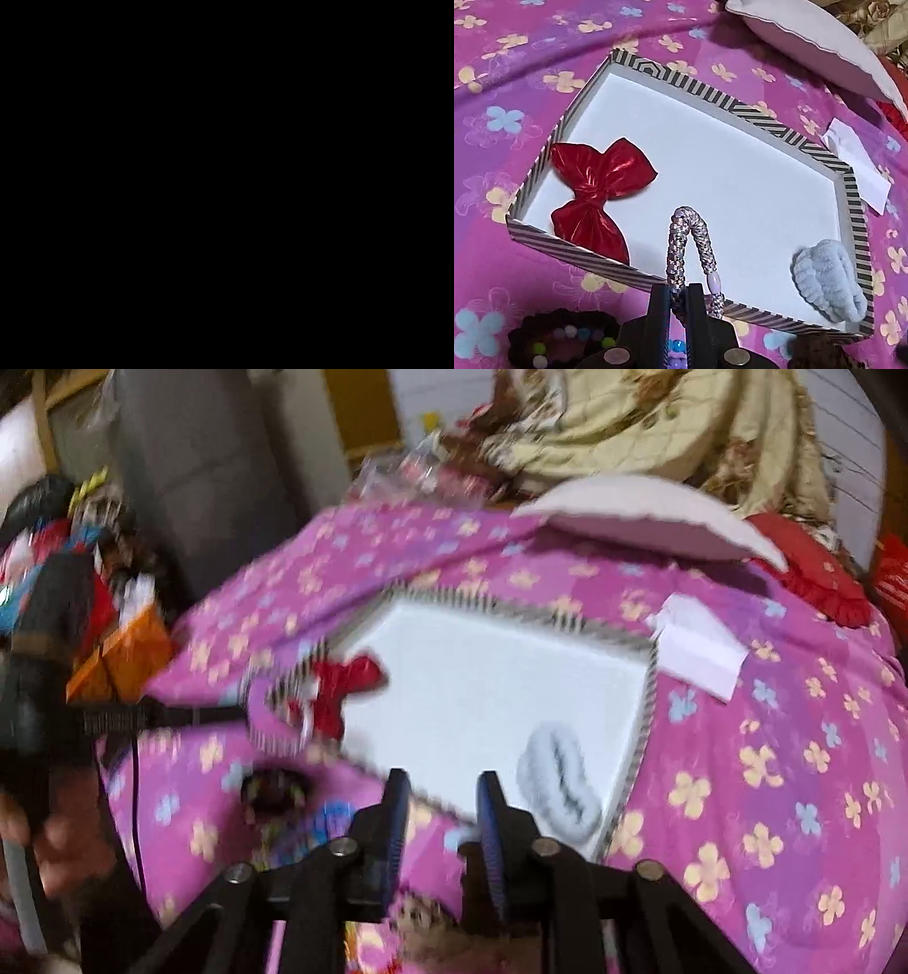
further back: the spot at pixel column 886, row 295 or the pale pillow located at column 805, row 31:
The pale pillow located at column 805, row 31
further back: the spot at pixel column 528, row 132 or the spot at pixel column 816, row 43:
The spot at pixel column 816, row 43
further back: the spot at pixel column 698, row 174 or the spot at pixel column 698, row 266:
The spot at pixel column 698, row 174
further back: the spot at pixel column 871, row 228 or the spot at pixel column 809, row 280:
The spot at pixel column 871, row 228
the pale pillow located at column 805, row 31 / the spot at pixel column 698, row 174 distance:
34cm
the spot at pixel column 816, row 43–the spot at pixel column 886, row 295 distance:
39cm
